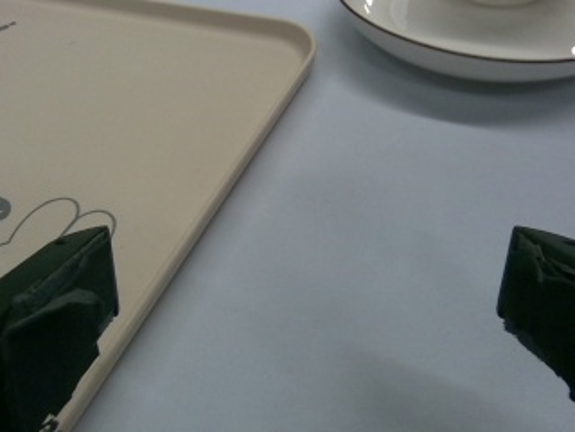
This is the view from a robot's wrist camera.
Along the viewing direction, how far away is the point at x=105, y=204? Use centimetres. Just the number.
18.3
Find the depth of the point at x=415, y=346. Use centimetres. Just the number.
14.0
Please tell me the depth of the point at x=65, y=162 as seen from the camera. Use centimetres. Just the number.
20.2
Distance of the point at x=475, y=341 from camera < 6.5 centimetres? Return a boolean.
False
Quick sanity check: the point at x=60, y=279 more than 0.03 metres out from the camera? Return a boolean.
True
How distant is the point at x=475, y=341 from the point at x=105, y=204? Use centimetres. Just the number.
16.7
